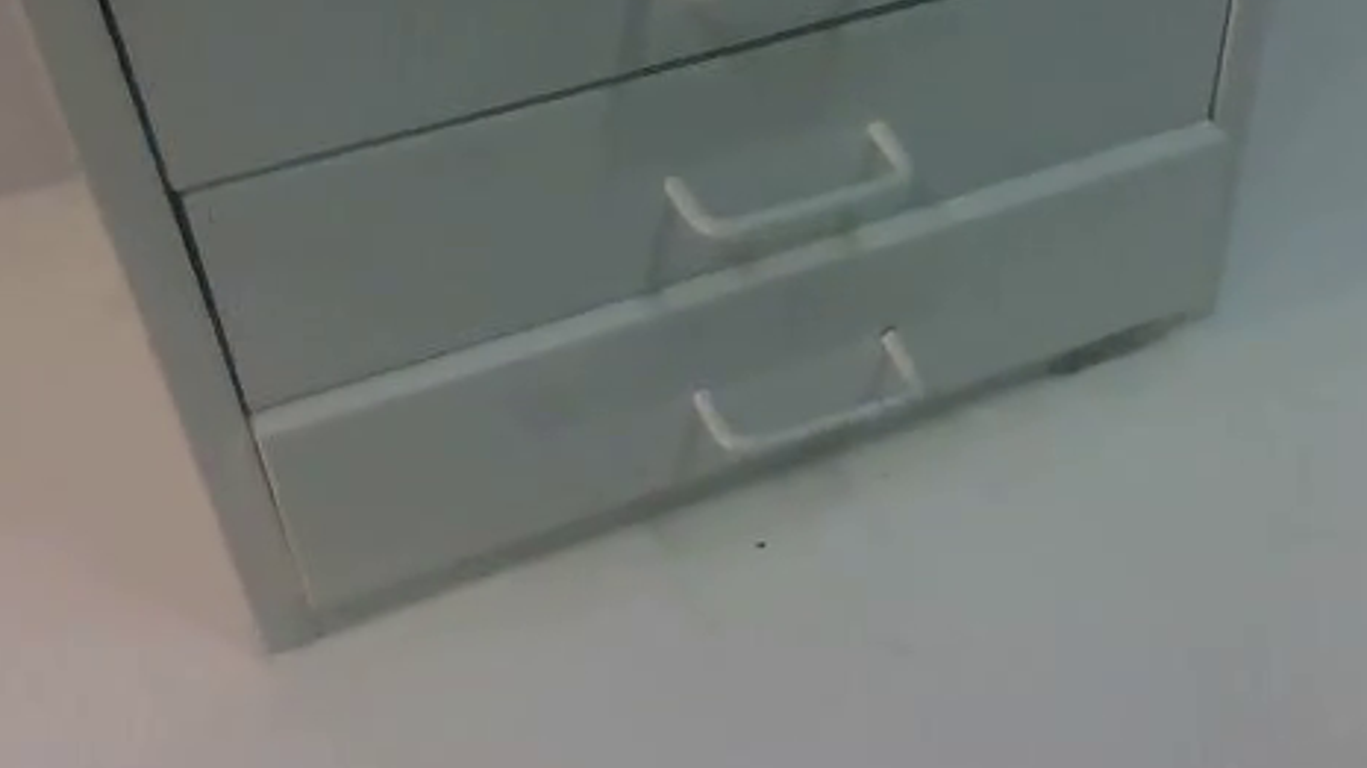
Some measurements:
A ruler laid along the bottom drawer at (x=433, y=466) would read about 318 mm.
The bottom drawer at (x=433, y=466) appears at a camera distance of 522 mm.
